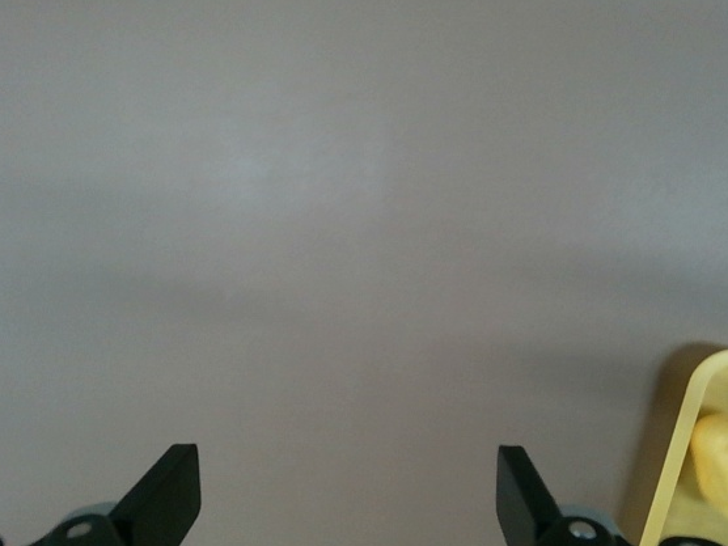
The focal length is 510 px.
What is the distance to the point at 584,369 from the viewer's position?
45.6 cm

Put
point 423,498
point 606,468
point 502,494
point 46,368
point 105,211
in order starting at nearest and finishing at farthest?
point 502,494
point 606,468
point 423,498
point 105,211
point 46,368

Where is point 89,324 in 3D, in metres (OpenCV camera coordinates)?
(-0.293, 0.055, 0.549)

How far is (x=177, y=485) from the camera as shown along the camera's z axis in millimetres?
135

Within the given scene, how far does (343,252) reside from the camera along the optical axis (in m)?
0.487

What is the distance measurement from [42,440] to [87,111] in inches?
14.43

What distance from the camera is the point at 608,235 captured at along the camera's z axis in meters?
0.440

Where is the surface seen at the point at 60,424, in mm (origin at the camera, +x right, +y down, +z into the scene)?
(-339, 170, 570)

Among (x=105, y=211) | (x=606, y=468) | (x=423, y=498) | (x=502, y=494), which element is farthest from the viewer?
(x=105, y=211)

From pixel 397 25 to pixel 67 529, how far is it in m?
0.455

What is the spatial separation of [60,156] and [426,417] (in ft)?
1.501

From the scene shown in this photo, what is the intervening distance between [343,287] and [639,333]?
10.77 inches

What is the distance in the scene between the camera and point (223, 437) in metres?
0.533

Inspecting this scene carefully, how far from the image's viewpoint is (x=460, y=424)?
0.482 metres

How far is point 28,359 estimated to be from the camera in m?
0.569

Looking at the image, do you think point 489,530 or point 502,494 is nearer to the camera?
point 502,494

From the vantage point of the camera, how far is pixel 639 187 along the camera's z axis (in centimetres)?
43.1

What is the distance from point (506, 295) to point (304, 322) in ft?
0.641

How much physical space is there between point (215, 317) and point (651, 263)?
0.415 meters

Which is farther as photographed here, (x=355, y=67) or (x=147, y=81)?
(x=147, y=81)

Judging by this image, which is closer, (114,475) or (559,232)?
(559,232)

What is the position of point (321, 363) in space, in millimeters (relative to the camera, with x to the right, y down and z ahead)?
(-42, 90, 503)

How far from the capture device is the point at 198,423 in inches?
21.12
